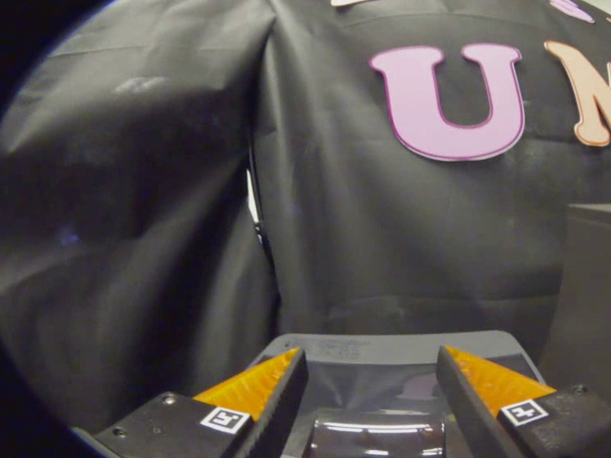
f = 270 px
closest to lens, the surface at x=261, y=340 or the surface at x=225, y=81: surface at x=225, y=81
closest to lens, the surface at x=268, y=292 or the surface at x=174, y=204: surface at x=174, y=204
the surface at x=416, y=281 depth estimate (cm): 44.8
